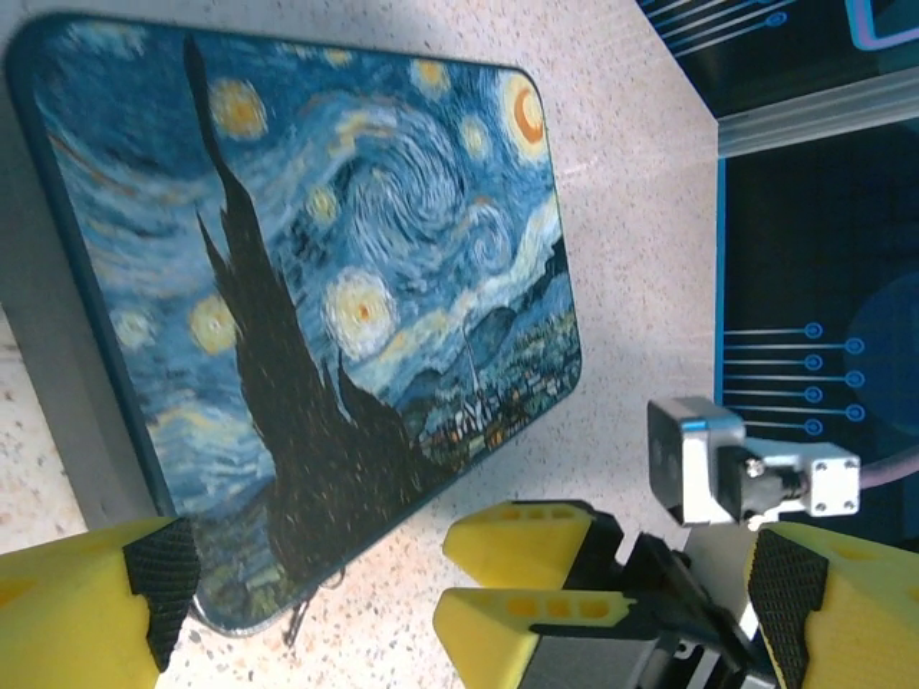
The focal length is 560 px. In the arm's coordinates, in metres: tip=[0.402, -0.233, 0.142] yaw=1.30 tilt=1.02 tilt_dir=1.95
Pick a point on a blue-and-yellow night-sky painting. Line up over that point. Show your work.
Blue-and-yellow night-sky painting: pixel (394, 172)
Spot straight below the gripper: (271, 502)
Gap right in the picture ≈ 0.034 m
Gap up in the picture ≈ 0.088 m
Picture right, in the arm's axes = (cos(yaw), sin(yaw)) = (cos(1.30), sin(1.30)) = (0.267, 0.964)
Picture up, in the arm's axes = (-sin(yaw), cos(yaw)) = (-0.964, 0.267)
Move = gap right × picture right + gap up × picture up = 0.034 × (0.267, 0.964) + 0.088 × (-0.964, 0.267) = (-0.076, 0.056) m
New position = tip + move = (0.402, -0.233) + (-0.076, 0.056) = (0.326, -0.177) m
Distance to move = √((-0.076)² + 0.056²) = 0.094 m
Lined up before the move (within 0.02 m)? 0.094 ≥ 0.02, so no
